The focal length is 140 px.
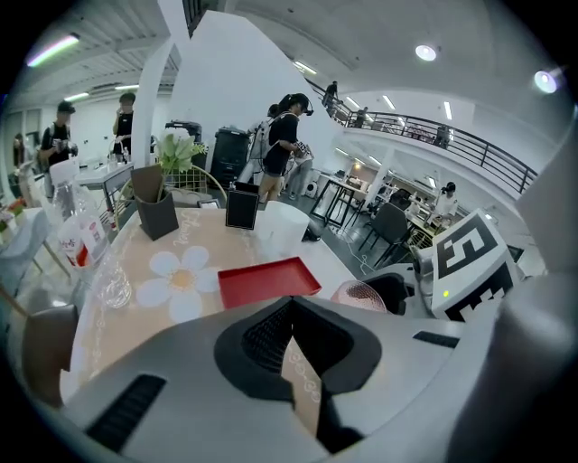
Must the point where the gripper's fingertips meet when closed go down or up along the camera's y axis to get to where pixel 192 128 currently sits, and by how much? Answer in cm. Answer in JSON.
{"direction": "up", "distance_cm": 157.6}

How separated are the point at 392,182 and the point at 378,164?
0.813 m

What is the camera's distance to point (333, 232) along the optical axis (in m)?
2.186

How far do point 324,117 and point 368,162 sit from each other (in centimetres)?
249.4

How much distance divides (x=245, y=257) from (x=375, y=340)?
306mm

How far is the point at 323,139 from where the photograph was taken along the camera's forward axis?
3248mm

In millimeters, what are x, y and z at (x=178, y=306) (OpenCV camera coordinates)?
(-185, 126, 171)

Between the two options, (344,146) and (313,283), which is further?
(344,146)

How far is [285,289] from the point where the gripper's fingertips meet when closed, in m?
0.172

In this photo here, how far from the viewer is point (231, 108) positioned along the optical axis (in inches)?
73.21

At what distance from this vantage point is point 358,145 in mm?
4149

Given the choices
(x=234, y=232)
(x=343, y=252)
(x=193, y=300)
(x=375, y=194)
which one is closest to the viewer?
(x=193, y=300)

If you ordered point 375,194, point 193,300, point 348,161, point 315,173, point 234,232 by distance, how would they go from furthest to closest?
point 348,161, point 375,194, point 315,173, point 234,232, point 193,300

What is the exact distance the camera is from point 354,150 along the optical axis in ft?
14.521

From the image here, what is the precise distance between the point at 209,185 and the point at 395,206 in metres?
2.839

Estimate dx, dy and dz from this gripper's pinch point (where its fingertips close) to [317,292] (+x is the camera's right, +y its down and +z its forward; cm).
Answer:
(5.3, 8.4, 17.1)

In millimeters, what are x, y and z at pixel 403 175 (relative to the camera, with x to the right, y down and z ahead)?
(4032, -1940, 3829)

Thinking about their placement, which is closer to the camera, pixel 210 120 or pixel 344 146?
pixel 210 120

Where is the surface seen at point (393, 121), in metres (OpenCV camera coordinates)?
(3.524, -3.711, 3.216)

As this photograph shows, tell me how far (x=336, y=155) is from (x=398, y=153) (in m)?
2.058

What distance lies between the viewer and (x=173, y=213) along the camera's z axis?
0.286m

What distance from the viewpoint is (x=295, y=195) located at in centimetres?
298.2

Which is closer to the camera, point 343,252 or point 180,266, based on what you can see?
point 180,266

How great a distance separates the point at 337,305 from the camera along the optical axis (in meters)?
0.082

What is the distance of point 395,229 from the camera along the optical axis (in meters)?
1.356

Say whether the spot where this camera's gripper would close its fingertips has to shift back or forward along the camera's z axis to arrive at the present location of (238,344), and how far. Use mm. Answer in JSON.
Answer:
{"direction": "back", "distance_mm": 67}

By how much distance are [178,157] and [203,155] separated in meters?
1.119
